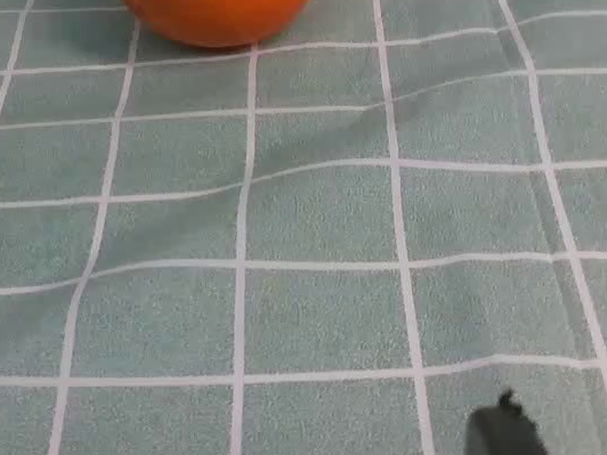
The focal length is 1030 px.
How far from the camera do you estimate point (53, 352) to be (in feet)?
0.936

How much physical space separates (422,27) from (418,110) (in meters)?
0.054

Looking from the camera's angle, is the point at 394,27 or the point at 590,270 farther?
the point at 394,27

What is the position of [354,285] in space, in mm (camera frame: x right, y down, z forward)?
(14, 17, 295)

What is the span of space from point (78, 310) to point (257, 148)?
0.288 ft

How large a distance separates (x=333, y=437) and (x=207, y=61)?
178 millimetres

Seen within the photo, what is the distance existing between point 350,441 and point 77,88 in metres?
0.189

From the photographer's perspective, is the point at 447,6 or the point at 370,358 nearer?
the point at 370,358

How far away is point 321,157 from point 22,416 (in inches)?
5.00

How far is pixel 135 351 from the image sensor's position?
0.931 feet

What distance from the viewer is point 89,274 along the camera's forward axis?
0.308 meters

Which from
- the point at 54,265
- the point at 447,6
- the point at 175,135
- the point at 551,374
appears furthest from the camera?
the point at 447,6

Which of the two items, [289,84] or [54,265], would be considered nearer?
[54,265]

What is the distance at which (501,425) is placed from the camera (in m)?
0.105

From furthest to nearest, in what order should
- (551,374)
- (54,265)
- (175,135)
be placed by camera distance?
1. (175,135)
2. (54,265)
3. (551,374)

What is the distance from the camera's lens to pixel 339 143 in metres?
0.342

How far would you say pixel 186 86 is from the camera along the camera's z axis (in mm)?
377

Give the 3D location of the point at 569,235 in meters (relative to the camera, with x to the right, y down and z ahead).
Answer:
(0.075, 0.002, 0.303)

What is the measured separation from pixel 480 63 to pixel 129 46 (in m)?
0.133

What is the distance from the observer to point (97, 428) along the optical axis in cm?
26.6

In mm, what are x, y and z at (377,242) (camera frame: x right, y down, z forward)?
(21, 4, 307)

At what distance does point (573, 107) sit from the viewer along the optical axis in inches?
13.57

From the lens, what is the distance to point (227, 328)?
287 mm
